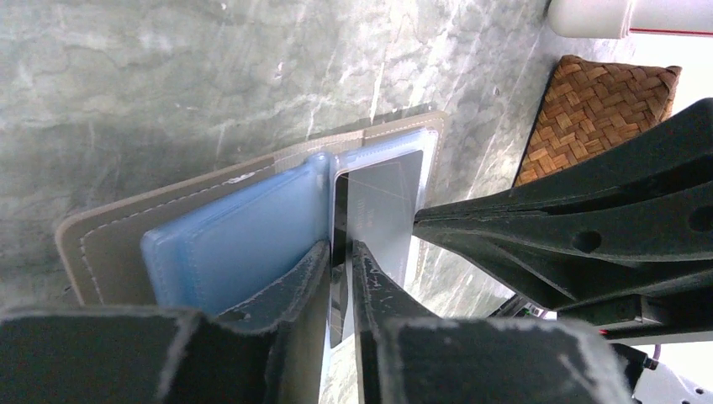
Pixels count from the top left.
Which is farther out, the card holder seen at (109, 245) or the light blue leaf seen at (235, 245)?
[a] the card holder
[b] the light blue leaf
b
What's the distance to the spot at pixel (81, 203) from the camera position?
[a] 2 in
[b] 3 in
b
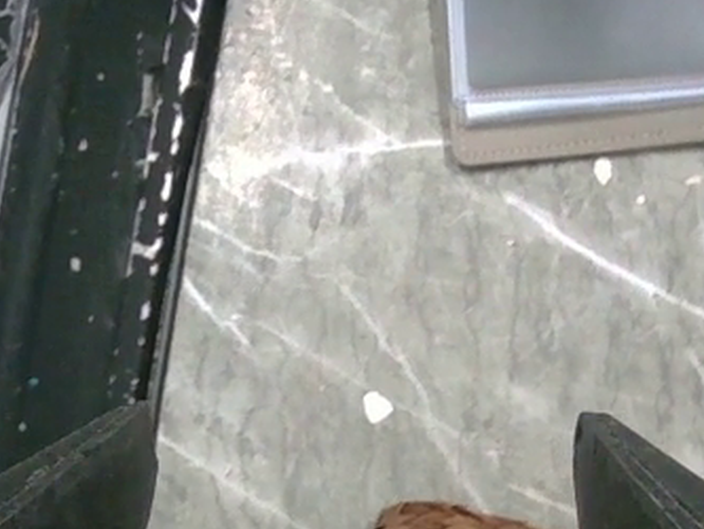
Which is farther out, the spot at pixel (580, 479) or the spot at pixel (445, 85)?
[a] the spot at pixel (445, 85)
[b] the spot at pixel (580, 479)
a
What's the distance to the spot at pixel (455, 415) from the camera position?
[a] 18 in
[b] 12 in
b
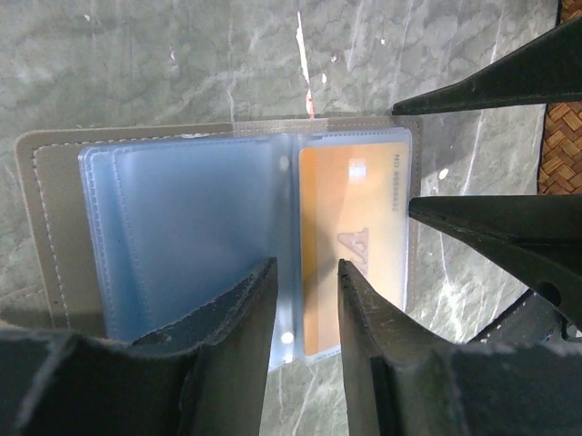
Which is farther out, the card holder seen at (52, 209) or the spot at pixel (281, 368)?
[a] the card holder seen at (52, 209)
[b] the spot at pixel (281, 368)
b
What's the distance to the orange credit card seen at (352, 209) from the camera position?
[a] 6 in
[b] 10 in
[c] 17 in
a
